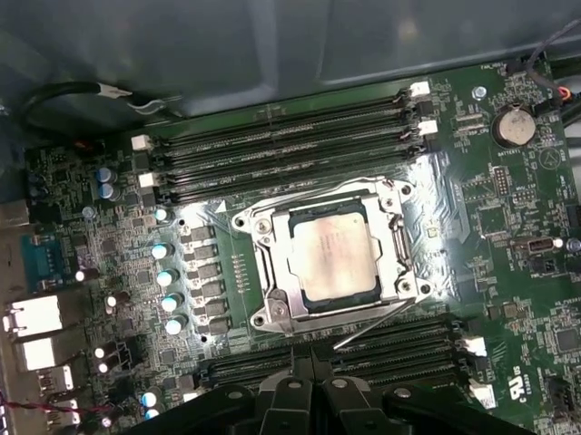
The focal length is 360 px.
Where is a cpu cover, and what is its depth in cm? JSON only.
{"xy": [392, 237], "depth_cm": 19.5}
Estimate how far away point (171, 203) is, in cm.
19.2
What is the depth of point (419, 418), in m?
0.100
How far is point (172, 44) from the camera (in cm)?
13.7
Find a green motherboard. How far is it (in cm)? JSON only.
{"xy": [508, 227], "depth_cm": 20.1}
